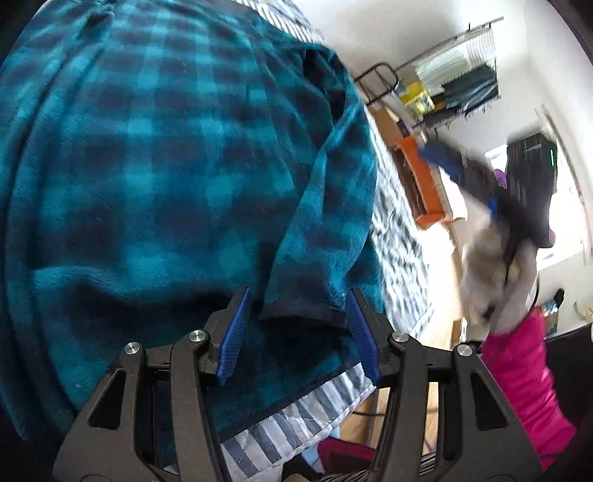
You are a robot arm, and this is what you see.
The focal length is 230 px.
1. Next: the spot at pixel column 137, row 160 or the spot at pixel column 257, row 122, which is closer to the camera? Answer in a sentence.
Of the spot at pixel column 137, row 160 and the spot at pixel column 257, row 122, the shallower in depth is the spot at pixel column 137, row 160.
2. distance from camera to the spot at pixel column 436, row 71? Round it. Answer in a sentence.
The spot at pixel column 436, row 71 lies at roughly 60 in from the camera.
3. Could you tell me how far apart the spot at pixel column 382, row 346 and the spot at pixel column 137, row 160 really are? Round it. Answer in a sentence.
As the crow flies, the spot at pixel column 382, row 346 to the spot at pixel column 137, row 160 is 6 in.
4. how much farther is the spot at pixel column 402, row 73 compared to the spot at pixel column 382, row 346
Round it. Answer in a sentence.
The front-to-back separation from the spot at pixel column 382, row 346 back to the spot at pixel column 402, row 73 is 63 in.
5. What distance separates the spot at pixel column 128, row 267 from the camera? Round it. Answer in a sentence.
The photo places the spot at pixel column 128, row 267 at a depth of 4 in.
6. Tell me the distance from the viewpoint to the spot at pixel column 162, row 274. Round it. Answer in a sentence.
As far as I can tell, the spot at pixel column 162, row 274 is 4 in from the camera.
